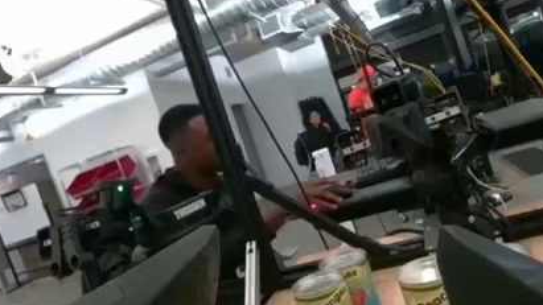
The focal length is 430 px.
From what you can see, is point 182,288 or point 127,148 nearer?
point 182,288

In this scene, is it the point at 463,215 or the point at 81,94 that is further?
the point at 81,94

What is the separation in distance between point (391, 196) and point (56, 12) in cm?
383.2

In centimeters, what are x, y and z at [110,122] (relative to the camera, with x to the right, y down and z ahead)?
(-187.3, -34.9, 511.0)

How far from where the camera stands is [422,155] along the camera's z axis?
0.671 meters

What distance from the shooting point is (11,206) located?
4822mm

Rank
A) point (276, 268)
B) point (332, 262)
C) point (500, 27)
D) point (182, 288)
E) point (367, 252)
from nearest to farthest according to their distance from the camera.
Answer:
point (182, 288)
point (332, 262)
point (367, 252)
point (276, 268)
point (500, 27)

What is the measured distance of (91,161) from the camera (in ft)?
16.546

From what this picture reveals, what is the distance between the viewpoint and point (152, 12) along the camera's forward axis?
14.858 feet

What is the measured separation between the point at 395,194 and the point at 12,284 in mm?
5027

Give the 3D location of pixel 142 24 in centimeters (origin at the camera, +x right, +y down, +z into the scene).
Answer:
(-136.9, -136.2, 467.3)

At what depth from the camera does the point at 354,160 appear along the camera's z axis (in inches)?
25.33

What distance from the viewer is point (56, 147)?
499.8 cm

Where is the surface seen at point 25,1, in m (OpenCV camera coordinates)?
(-1.995, -1.224, 3.613)

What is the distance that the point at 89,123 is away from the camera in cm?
507.6

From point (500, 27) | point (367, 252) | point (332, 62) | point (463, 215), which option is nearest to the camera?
point (463, 215)

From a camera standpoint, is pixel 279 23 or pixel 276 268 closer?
pixel 276 268

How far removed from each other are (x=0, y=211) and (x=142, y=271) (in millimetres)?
5593

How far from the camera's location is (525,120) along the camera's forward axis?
3.234 ft

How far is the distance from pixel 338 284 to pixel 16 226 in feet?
17.159

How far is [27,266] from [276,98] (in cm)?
335.3

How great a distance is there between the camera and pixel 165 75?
524.9 cm

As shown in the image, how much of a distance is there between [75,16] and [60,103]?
4.403ft
